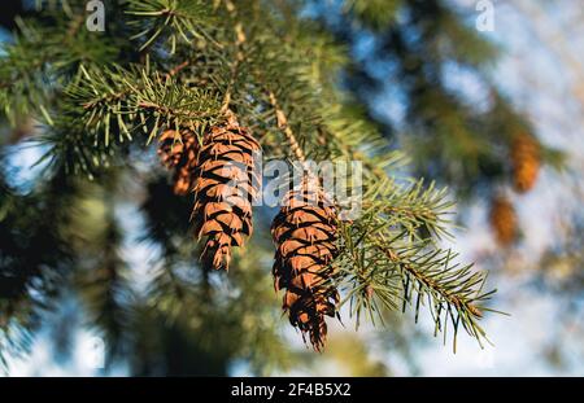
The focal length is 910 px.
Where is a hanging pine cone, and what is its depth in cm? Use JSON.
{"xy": [306, 259], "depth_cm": 39.4}
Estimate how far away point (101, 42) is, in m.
0.516
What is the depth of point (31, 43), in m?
0.520
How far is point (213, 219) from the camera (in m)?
0.394
